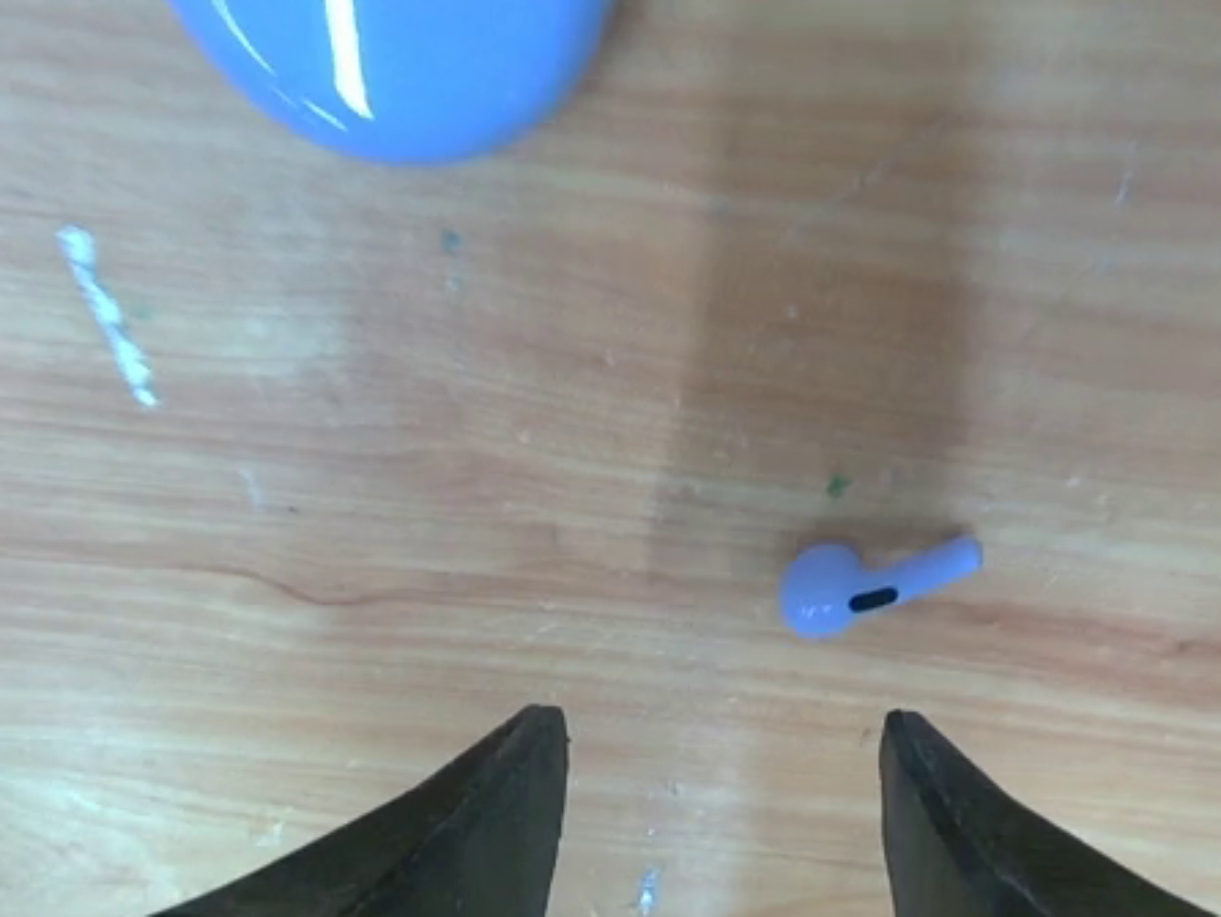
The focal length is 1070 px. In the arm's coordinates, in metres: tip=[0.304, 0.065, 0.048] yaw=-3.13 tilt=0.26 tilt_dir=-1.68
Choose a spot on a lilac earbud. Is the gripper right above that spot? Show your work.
Lilac earbud: pixel (871, 584)
Going straight down, the gripper lands at: (721, 589)
Offset right in the image ≈ 0.024 m
Offset up in the image ≈ 0.004 m
Image right, in the arm's axes = (cos(yaw), sin(yaw)) = (cos(-3.13), sin(-3.13)) = (-1.000, -0.012)
Image up, in the arm's axes = (-sin(yaw), cos(yaw)) = (0.012, -1.000)
Move = offset right × image right + offset up × image up = 0.024 × (-1.000, -0.012) + 0.004 × (0.012, -1.000) = (-0.024, -0.004) m
Target = tip + move = (0.304, 0.065) + (-0.024, -0.004) = (0.280, 0.061) m
Distance to move = √((-0.024)² + (-0.004)²) = 0.024 m
Lined up (within 0.02 m)? 0.024 ≥ 0.02, so no
